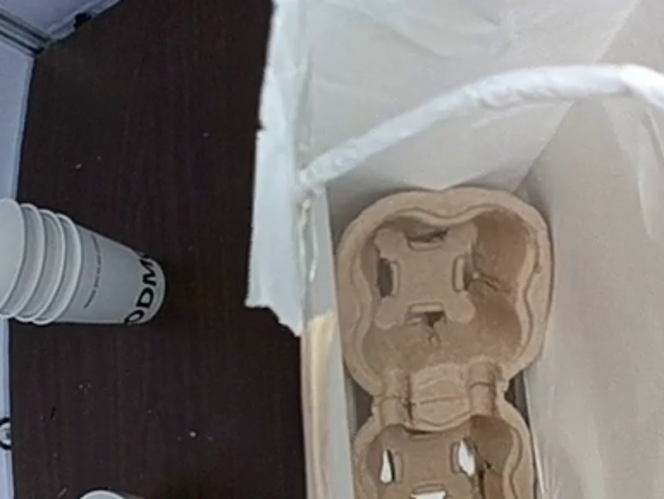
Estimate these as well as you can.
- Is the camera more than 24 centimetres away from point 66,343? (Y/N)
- Y
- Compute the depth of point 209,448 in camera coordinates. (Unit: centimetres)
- 44.2 centimetres
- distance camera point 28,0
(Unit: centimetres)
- 68.2 centimetres
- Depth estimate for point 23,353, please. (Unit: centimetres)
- 58.5 centimetres
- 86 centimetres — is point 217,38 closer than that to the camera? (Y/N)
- Y
